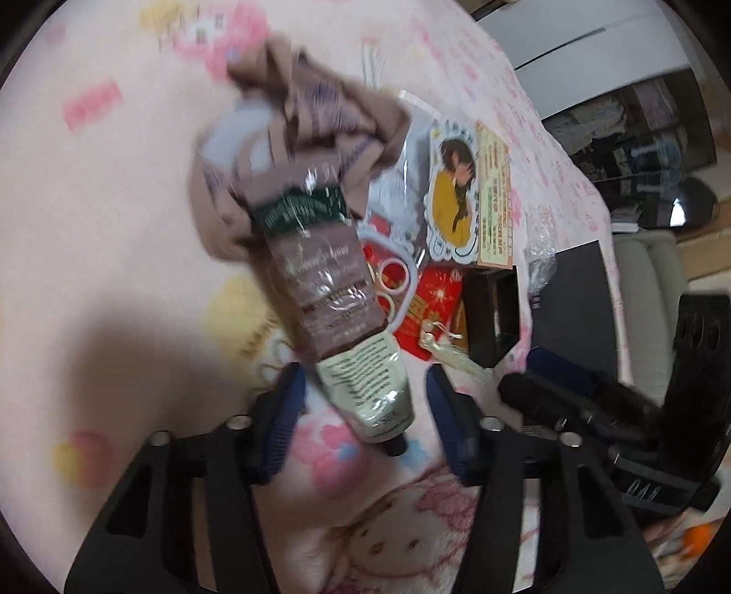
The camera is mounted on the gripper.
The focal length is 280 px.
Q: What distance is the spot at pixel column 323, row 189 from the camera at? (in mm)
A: I'd estimate 100 millimeters.
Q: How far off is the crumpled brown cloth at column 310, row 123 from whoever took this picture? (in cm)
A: Looks like 9.7 centimeters.
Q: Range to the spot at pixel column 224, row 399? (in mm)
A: Looks like 87 millimeters.
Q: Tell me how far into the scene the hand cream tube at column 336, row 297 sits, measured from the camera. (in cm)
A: That's 10.3 centimeters.
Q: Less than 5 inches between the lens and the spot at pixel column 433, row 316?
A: No
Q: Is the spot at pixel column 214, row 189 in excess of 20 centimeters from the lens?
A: No
